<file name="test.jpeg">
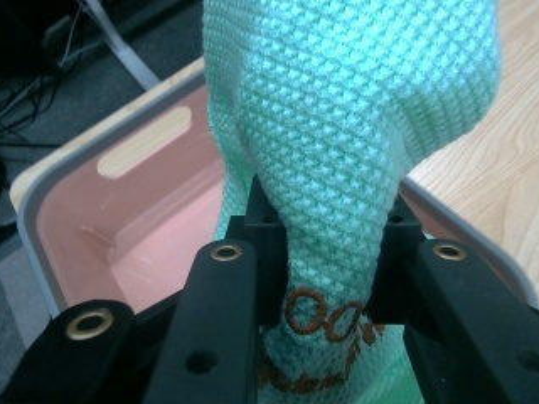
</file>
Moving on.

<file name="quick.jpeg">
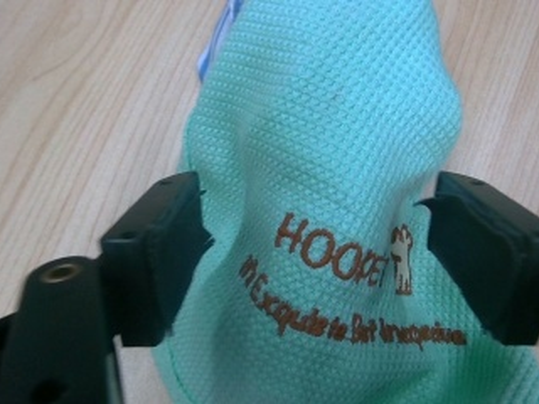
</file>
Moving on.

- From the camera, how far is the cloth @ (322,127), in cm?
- 9.7 centimetres
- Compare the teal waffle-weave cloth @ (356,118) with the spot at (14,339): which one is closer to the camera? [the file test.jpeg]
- the teal waffle-weave cloth @ (356,118)
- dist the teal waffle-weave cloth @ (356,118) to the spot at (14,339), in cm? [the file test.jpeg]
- 126.5 centimetres
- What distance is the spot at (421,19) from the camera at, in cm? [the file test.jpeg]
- 6.8 centimetres
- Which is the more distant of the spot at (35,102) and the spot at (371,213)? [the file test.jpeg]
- the spot at (35,102)
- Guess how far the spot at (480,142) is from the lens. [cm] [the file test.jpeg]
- 30.3 centimetres
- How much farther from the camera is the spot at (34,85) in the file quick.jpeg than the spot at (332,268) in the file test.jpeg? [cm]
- 8.9 centimetres
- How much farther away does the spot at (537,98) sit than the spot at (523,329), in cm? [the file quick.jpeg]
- 7.2 centimetres
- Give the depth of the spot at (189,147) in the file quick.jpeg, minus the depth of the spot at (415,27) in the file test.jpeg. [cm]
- 5.7 centimetres
